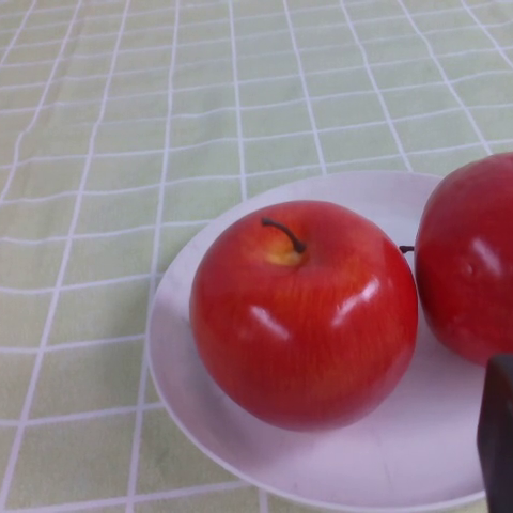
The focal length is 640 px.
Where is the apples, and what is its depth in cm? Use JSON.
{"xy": [302, 310], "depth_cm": 20.0}
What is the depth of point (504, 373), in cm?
9.6
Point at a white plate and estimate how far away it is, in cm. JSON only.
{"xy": [302, 470], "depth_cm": 23.4}
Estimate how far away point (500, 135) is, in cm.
38.7
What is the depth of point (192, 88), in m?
0.471
